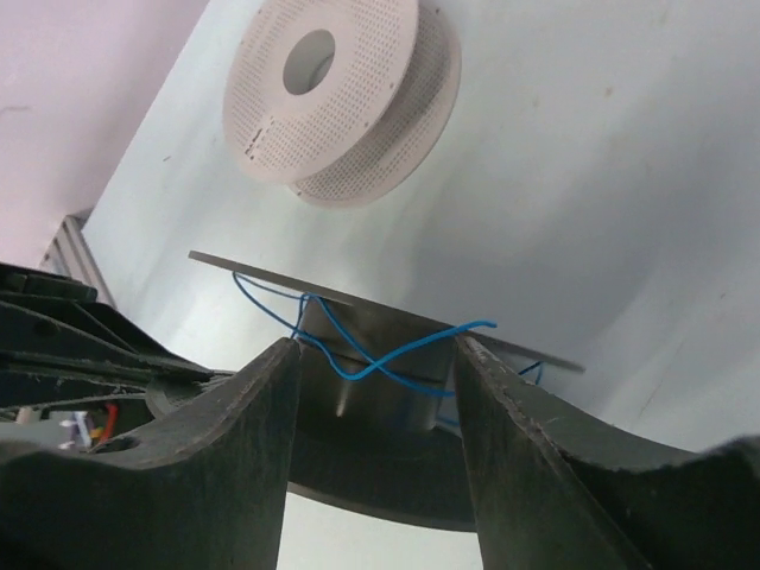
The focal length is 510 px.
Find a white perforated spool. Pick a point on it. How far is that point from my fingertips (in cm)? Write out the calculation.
Where the fingertips would meet: pixel (376, 346), depth ~ 14.9 cm
White perforated spool: pixel (372, 169), depth ~ 41.9 cm
Ahead = object depth - fingertip depth = 41.9 - 14.9 = 27.0 cm
Right of the fingertips ~ -0.4 cm
Down from the fingertips ~ -11.4 cm
Distance = sqrt(ahead**2 + right**2 + down**2) = sqrt(27.0**2 + (-0.4)**2 + (-11.4)**2) = 29.3 cm
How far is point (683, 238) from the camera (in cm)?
28.0
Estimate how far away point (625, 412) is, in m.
0.280
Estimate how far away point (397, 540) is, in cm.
34.5
